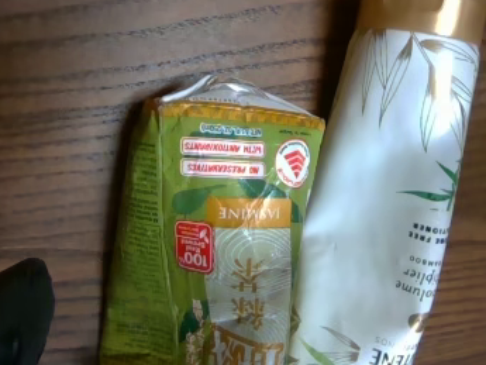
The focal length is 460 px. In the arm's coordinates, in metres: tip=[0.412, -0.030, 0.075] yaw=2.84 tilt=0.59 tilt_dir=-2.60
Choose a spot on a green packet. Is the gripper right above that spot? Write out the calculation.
Green packet: pixel (224, 141)
Going straight down, the gripper lands at: (226, 238)
Error right in the picture ~ 0.000 m
Error up in the picture ~ 0.027 m
Picture right, in the arm's axes = (cos(yaw), sin(yaw)) = (cos(2.84), sin(2.84)) = (-0.955, 0.297)
Picture up, in the arm's axes = (-sin(yaw), cos(yaw)) = (-0.297, -0.955)
Move = error right * picture right + error up * picture up = 0.000 * (-0.955, 0.297) + 0.027 * (-0.297, -0.955) = (-0.008, -0.026) m
Target = tip + move = (0.412, -0.030) + (-0.008, -0.026) = (0.404, -0.056) m
Length of the move = sqrt((-0.008)**2 + (-0.026)**2) = 0.027 m
Lined up (within 0.02 m)? 0.027 >= 0.02, so no
